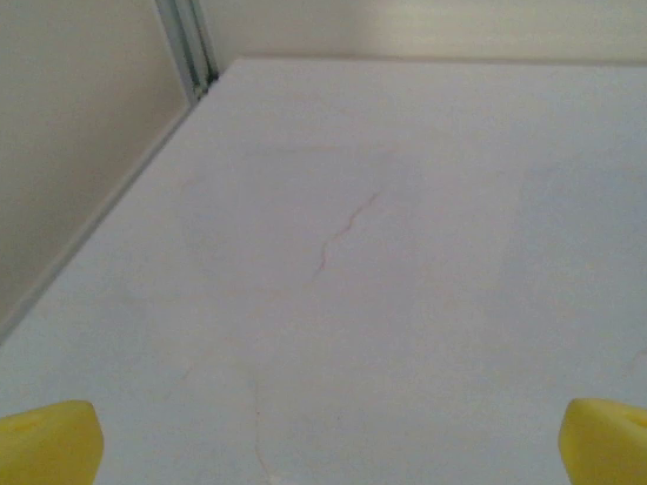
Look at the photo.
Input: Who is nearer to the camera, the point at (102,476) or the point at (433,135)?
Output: point at (102,476)
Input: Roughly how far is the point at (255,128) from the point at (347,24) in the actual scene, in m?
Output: 0.165
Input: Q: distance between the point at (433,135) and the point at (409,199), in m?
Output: 0.085
